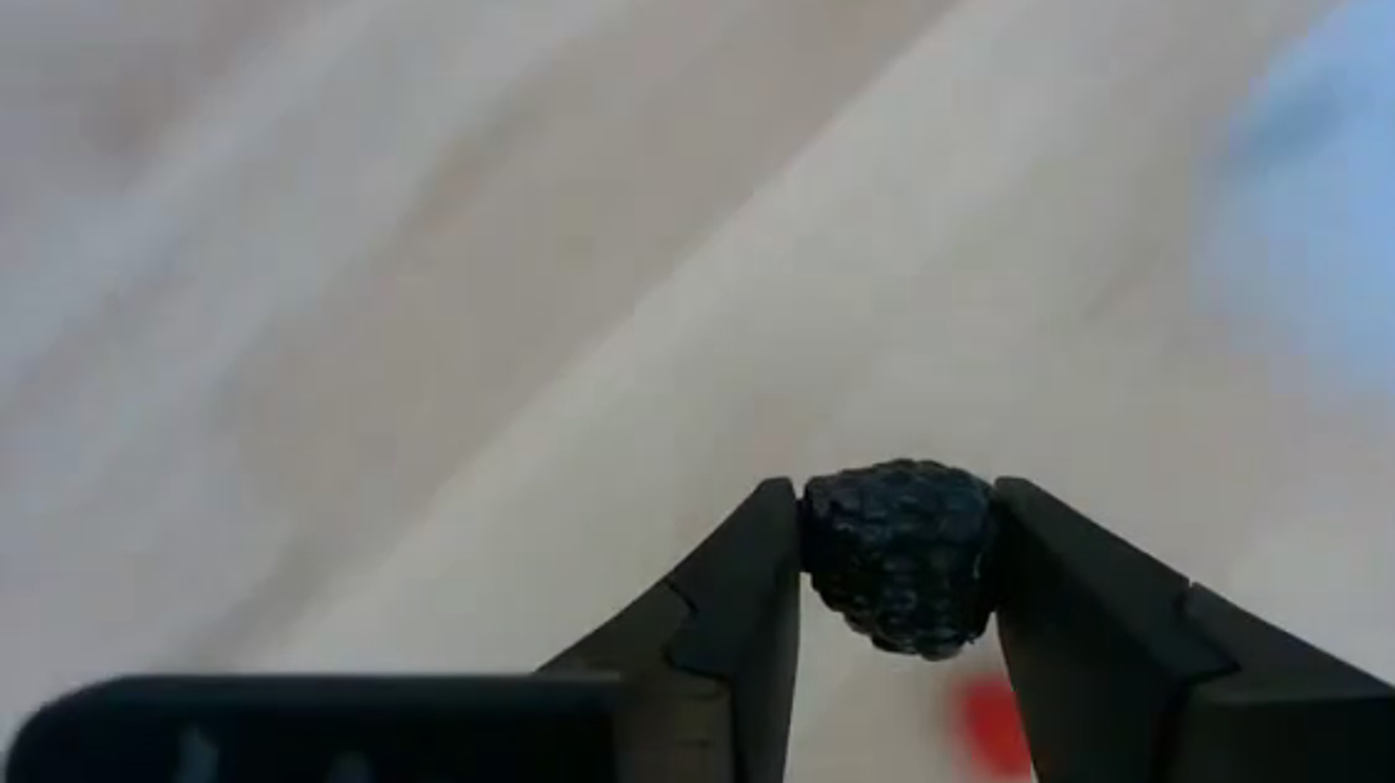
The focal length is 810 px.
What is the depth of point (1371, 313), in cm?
21.0
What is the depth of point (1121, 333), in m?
0.202
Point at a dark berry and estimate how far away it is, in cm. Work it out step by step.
Location: (898, 553)
Opposite edges: (899, 459), (899, 652)
Size in pixels = 652 - 459 = 193 px
Physical size ≈ 2.3 cm
Distance from the camera = focal length × physical size / size in pixels = 810 × 2.3 / 193 = 9.7 cm
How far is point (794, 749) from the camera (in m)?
0.188
